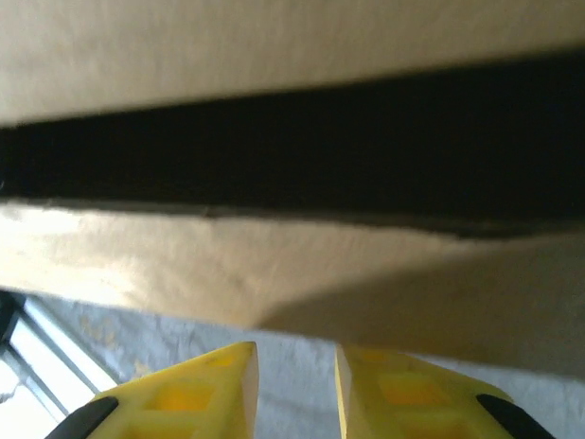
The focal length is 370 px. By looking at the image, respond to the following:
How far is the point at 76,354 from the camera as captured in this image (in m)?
0.251

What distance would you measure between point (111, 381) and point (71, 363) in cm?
3.8

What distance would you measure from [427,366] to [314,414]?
12.9 centimetres

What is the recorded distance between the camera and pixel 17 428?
10.60 inches

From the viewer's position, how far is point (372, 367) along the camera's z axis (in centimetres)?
7.4

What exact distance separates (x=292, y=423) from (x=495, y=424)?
0.503 ft

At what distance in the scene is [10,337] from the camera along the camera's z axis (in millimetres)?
281

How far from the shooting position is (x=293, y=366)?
189 millimetres

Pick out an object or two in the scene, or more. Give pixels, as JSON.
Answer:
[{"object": "box", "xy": [273, 246]}]

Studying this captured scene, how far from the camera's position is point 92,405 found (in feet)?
0.206

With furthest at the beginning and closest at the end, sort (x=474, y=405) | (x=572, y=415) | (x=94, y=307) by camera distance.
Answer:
(x=94, y=307)
(x=572, y=415)
(x=474, y=405)

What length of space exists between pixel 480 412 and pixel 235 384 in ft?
0.138

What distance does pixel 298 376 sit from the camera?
0.187 meters

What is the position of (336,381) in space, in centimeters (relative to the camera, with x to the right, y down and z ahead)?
(2.1, 7.9, 18.0)

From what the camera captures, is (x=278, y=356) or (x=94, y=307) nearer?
(x=278, y=356)

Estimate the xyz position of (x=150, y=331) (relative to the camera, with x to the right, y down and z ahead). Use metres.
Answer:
(-0.087, 0.069, 0.227)

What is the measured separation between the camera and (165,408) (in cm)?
7.0

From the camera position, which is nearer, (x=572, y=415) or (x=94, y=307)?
(x=572, y=415)
